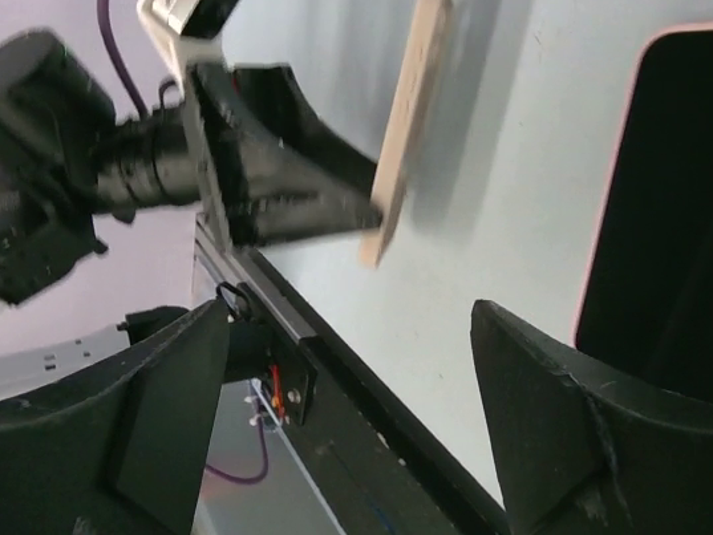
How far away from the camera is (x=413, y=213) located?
35.9 centimetres

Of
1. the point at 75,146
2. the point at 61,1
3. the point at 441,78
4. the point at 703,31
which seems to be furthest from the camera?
the point at 61,1

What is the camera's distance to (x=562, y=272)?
0.261 metres

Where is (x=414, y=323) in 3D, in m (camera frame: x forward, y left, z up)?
(0.367, -0.041, -0.039)

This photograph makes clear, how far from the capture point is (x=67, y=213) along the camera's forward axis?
0.320 meters

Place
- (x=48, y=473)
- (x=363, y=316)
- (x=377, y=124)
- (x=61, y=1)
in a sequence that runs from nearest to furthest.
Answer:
(x=48, y=473) < (x=377, y=124) < (x=363, y=316) < (x=61, y=1)

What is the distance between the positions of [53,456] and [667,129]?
0.224 m

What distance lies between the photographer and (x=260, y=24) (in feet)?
1.833

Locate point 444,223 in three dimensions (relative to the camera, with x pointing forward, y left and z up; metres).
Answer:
(0.334, -0.056, 0.028)

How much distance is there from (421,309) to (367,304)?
0.226ft

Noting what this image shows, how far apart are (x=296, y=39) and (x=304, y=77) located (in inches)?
1.64

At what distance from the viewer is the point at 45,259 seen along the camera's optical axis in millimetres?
325

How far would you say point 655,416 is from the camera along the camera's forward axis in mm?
69

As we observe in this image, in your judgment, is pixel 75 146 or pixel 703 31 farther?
pixel 75 146

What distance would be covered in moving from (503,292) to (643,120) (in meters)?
0.119

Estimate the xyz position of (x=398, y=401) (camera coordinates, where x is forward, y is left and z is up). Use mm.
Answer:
(398, -32, -102)

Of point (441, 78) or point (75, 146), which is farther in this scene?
point (441, 78)

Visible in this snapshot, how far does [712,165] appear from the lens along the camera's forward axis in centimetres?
18.9

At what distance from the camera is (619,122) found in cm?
22.8

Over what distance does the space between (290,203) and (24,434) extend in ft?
0.723

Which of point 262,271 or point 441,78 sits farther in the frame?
point 262,271

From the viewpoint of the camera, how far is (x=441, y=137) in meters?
0.328

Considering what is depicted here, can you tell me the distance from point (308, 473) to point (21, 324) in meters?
0.499
